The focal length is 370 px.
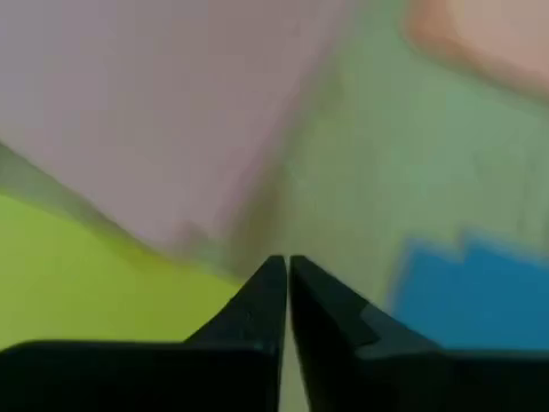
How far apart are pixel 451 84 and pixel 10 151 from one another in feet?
0.54

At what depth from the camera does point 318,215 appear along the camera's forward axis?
0.14m

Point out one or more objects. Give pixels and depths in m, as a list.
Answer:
- navy sheet (496, 292): 0.136 m

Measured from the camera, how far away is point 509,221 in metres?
0.14

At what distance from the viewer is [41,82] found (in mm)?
134

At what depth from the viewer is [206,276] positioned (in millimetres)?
134

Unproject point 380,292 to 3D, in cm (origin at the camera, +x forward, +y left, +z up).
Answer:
(13.5, -3.8, -3.1)

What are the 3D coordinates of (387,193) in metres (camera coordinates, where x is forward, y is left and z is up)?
(0.136, -0.040, 0.004)

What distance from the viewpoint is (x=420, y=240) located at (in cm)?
13.6

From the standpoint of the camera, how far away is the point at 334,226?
13.5 cm

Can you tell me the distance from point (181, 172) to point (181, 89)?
0.100 ft

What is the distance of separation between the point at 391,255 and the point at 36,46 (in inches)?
6.05

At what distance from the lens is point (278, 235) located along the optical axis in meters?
0.14

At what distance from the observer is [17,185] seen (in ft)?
0.44

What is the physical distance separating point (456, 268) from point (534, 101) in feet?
0.21
